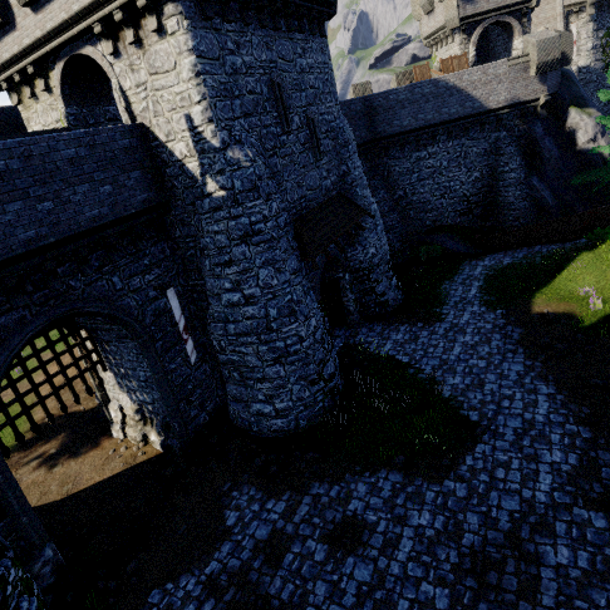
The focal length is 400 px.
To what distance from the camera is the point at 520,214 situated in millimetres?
25769

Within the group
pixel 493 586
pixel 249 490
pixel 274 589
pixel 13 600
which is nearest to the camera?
pixel 13 600

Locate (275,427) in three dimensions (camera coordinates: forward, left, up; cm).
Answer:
(1423, 107, -415)

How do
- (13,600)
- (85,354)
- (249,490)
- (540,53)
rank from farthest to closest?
(540,53) → (85,354) → (249,490) → (13,600)

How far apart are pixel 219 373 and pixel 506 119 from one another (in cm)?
2305

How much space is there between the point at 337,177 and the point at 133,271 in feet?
33.5

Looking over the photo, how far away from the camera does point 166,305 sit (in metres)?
13.8

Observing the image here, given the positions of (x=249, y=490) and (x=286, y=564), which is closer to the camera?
(x=286, y=564)

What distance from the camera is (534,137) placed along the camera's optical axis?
25069 millimetres

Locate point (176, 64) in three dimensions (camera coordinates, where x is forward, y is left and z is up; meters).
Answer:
(10.66, 3.69, 6.88)

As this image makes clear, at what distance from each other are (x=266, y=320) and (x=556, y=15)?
4188cm

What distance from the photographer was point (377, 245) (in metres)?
20.0

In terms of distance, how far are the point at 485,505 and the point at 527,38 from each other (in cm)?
2506

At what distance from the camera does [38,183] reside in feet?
31.0

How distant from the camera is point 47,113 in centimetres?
1390

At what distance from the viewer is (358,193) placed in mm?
19111

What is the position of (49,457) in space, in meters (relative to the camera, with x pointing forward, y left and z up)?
(16.42, 10.51, -6.20)

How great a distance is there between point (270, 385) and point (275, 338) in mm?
1801

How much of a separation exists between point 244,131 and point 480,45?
27.8 m

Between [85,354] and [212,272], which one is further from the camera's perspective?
[85,354]

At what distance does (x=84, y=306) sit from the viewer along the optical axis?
10967 mm

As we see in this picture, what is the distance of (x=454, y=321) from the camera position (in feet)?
60.4

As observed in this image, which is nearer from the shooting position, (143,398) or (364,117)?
(143,398)
